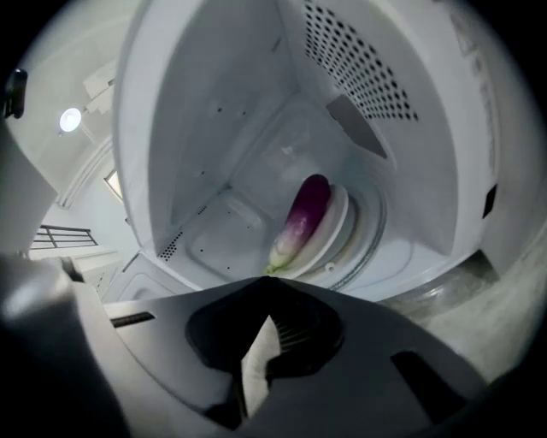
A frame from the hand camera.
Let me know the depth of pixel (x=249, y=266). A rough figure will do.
About 24 cm

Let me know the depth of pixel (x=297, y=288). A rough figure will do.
About 8 cm

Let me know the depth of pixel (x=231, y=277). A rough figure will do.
About 20 cm

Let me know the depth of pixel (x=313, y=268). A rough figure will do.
About 14 cm

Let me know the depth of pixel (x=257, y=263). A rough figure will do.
About 25 cm

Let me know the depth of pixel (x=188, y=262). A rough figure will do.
About 17 cm

